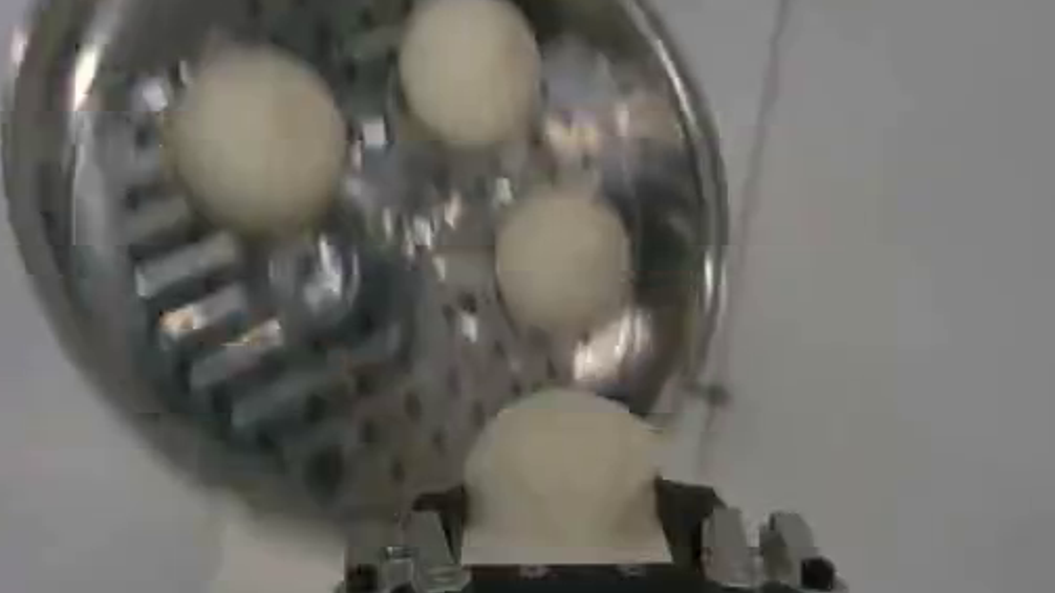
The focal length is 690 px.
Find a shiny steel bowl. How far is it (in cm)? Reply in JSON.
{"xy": [311, 359], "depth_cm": 31.9}
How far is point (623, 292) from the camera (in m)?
0.35
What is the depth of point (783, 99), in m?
0.62
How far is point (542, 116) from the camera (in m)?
0.38
